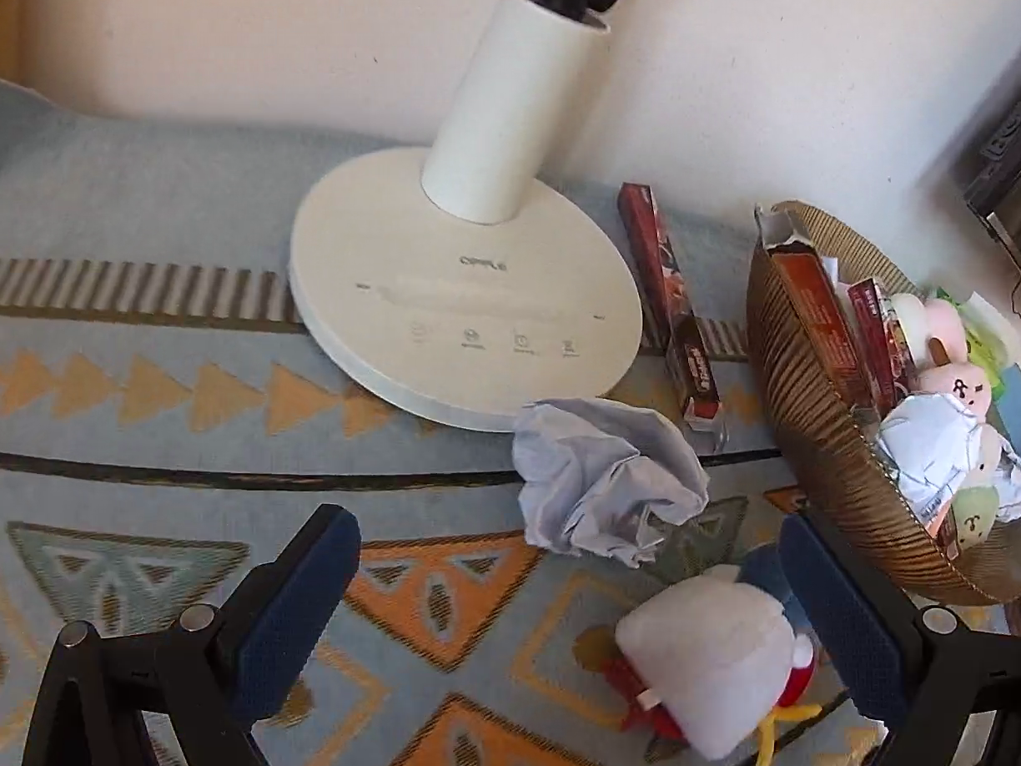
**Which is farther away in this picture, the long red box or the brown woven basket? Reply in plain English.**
It would be the long red box.

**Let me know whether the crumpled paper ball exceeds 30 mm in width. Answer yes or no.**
yes

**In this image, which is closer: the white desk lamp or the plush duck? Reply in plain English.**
I'd say the plush duck.

